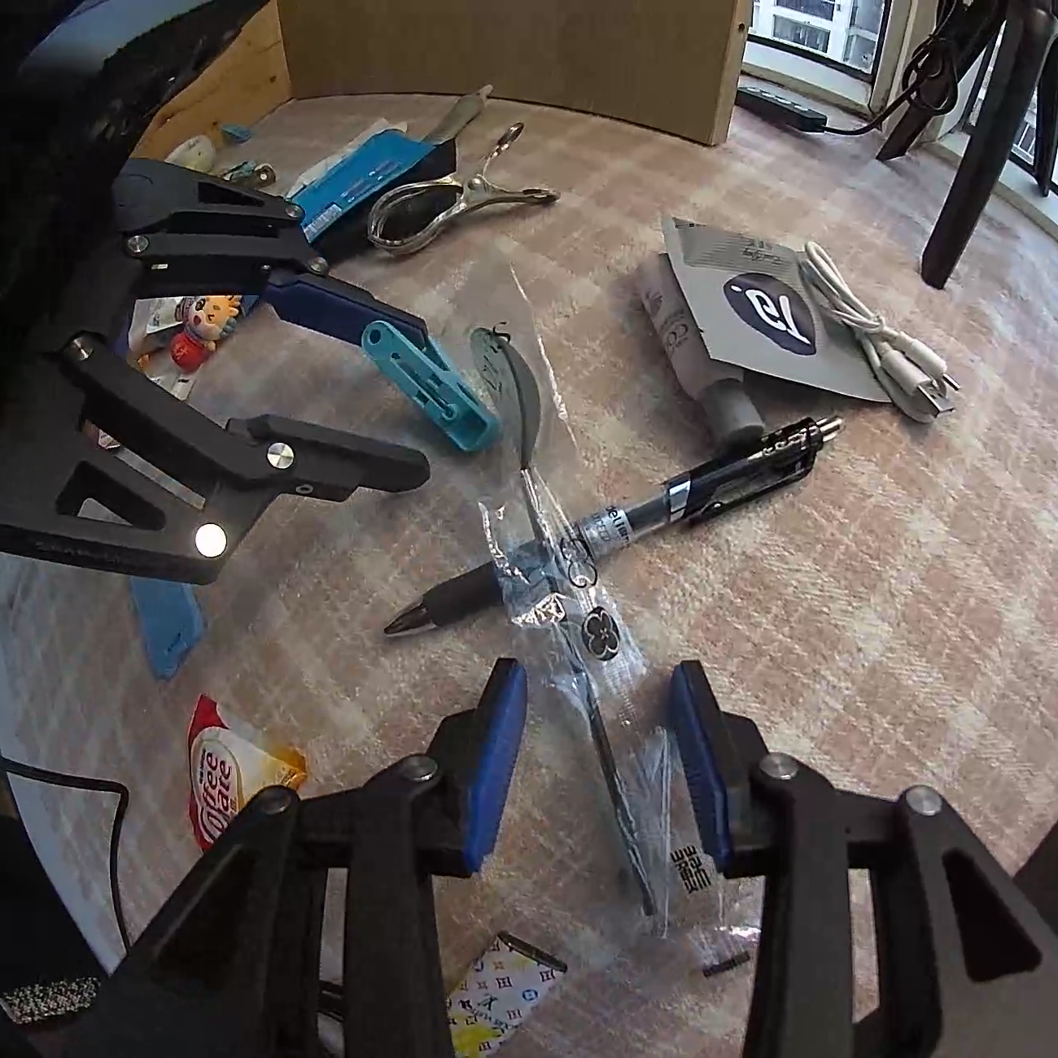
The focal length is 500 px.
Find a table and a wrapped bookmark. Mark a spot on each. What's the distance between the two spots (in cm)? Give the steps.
Table: pixel (922, 611), depth ≈ 12.6 cm
Wrapped bookmark: pixel (588, 652), depth ≈ 12.9 cm
Difference in the image plane ≈ 9.9 cm
Depth difference = 12.9 - 12.6 = 0.3 cm
Straight-line distance = √(difference in the image plane² + depth difference²) = √(9.9² + 0.3²) = 9.9 cm
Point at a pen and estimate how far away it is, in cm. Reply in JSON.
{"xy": [629, 521], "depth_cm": 13.3}
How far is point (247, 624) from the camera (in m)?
0.144
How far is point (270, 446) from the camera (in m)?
0.099
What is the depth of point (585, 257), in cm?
17.5
